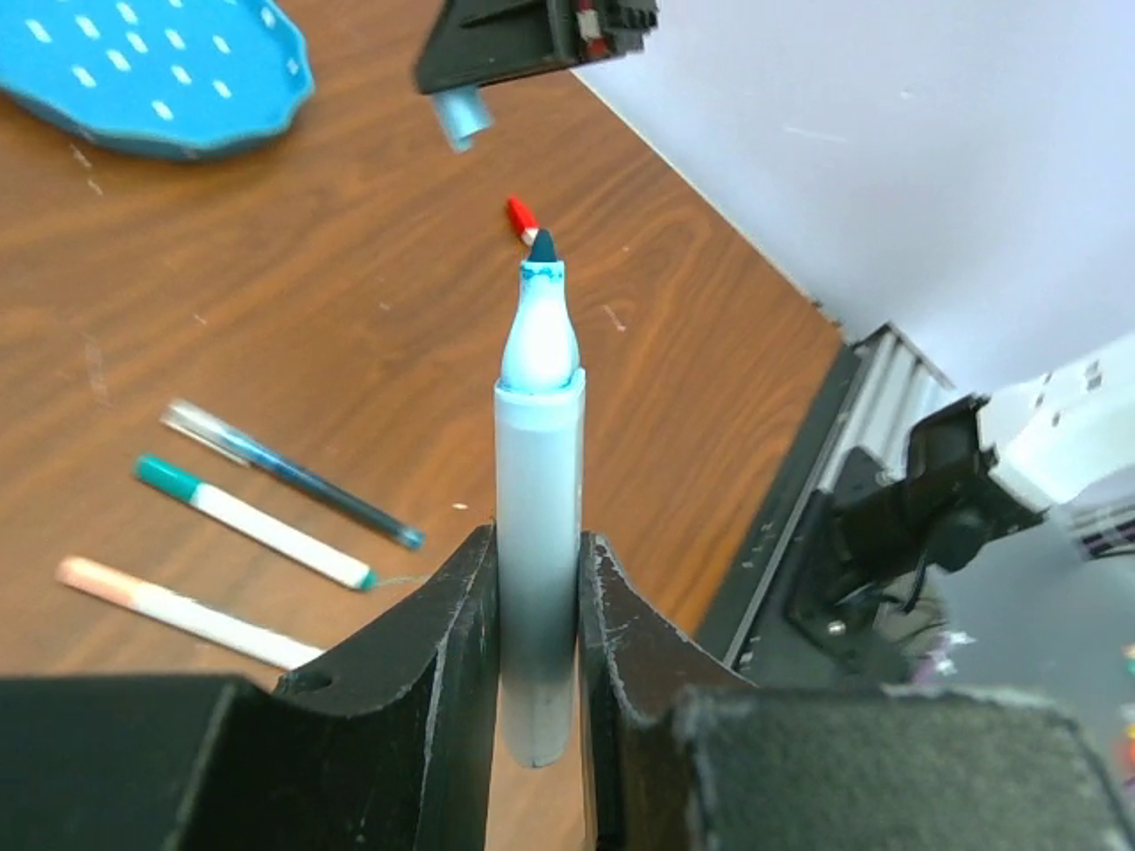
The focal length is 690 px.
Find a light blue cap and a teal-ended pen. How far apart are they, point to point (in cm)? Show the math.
Light blue cap: pixel (463, 114), depth: about 33.1 cm
Teal-ended pen: pixel (174, 483), depth: about 32.1 cm
Difference across the image: about 22.2 cm
Depth difference = 33.1 - 32.1 = 1.0 cm
Distance = sqrt(difference across the image^2 + depth difference^2) = sqrt(22.2^2 + 1.0^2) = 22.2 cm
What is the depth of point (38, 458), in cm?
30.7
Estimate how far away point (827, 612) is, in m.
0.483
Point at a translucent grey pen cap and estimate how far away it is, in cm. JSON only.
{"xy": [183, 415], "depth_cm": 34.0}
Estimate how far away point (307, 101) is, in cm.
48.7
